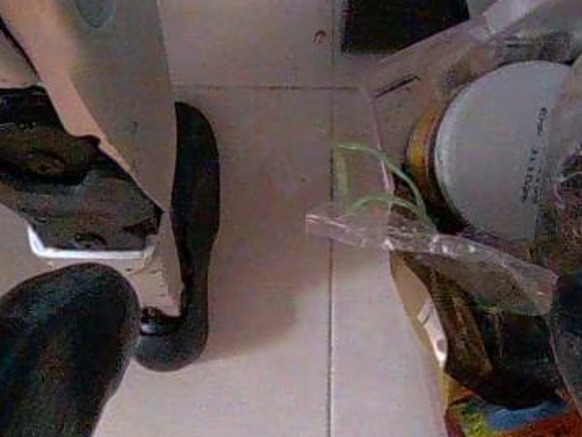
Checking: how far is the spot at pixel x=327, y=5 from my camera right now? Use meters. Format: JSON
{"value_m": 0.523}

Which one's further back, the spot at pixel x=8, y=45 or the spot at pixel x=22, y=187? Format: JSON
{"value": "spot at pixel x=22, y=187"}

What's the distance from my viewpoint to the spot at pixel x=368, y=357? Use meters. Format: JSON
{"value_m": 0.547}

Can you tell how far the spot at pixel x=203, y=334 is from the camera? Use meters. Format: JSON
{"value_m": 0.533}

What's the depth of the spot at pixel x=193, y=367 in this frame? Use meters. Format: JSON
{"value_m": 0.545}

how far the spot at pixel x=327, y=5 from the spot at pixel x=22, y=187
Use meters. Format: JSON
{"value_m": 0.332}

